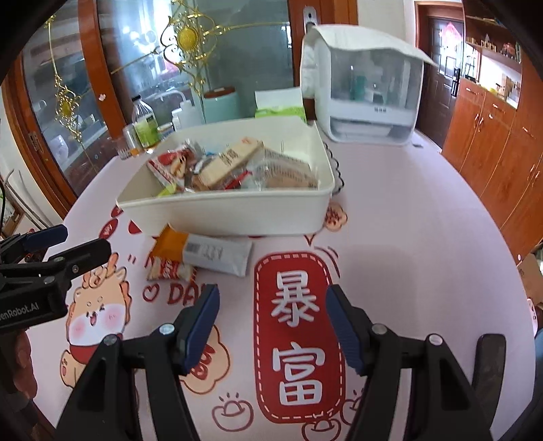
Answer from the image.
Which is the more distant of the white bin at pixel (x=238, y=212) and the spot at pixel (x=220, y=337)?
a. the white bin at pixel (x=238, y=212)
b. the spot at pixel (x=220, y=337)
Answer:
a
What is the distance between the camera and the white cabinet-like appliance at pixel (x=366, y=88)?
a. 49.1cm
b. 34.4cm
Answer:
b
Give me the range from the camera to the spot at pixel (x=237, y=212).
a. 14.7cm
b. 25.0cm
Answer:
b
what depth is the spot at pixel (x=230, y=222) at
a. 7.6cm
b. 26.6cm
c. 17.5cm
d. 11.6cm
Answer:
b
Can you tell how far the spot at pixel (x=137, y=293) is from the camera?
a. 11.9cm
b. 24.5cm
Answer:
b
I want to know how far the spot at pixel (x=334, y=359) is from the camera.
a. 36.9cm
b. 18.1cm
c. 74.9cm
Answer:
b
